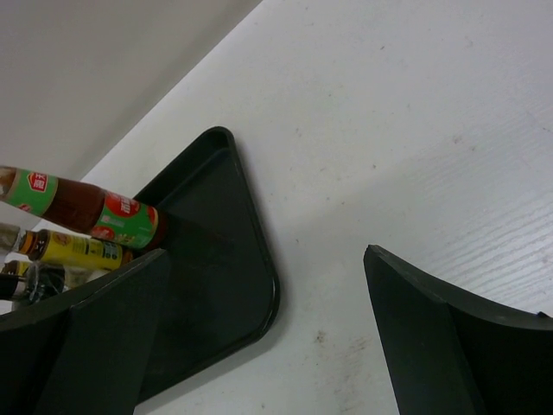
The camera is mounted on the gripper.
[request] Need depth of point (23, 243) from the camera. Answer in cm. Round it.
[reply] 35 cm
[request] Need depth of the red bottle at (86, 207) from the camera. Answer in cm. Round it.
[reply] 34 cm
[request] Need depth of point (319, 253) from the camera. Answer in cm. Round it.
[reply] 27 cm
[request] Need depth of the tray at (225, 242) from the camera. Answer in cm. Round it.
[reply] 34 cm
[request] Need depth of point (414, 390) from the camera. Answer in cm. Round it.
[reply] 10 cm
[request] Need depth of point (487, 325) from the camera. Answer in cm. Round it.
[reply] 6 cm
